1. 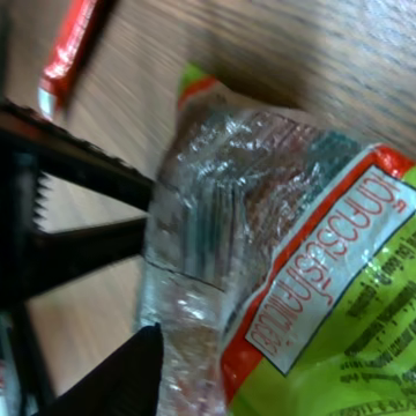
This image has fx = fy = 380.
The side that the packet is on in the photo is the right.
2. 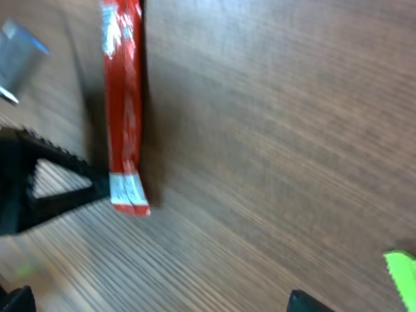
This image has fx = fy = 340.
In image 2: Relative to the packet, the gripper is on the right.
